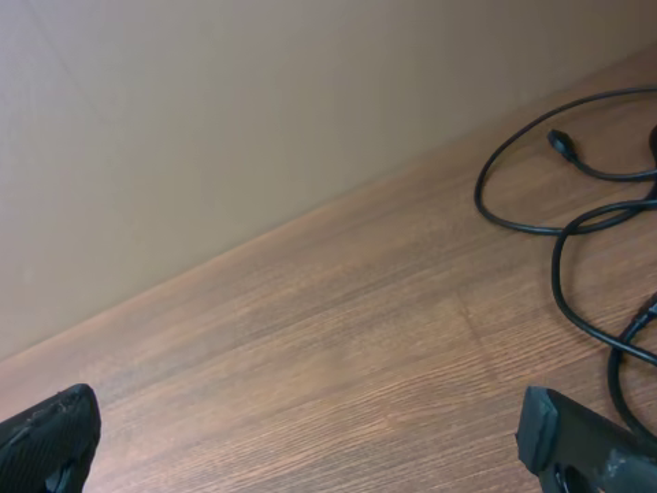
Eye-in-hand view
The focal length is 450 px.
**how far away is the spot at pixel (622, 56) from the camera in this shot**
About 571 mm

**How far back from the lens is the spot at pixel (15, 281)?**
About 633 mm

**How far into the scene is the spot at pixel (48, 386), counting from the camera?**
About 546 mm

**The spot at pixel (383, 219) is how far from the camera?**
About 509 mm

**How far does the camera sit from the spot at pixel (133, 201)?**
About 596 mm

